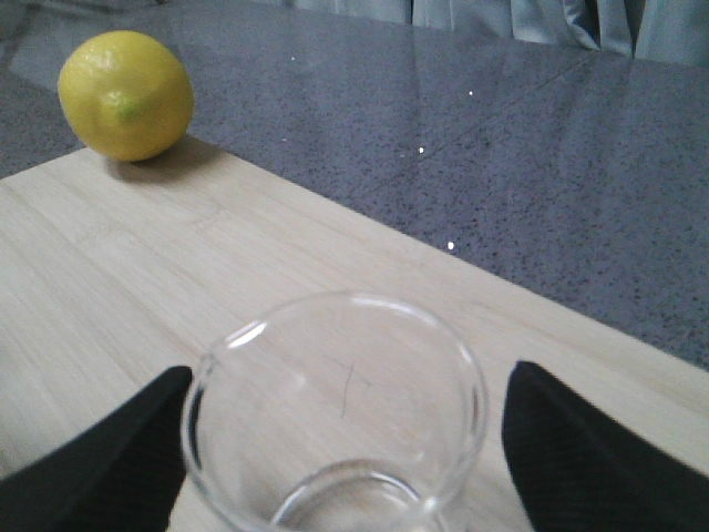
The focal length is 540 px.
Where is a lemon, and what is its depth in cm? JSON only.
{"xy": [126, 99], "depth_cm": 25.8}
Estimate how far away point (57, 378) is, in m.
0.181
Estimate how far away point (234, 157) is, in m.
0.300
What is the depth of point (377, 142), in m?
0.348
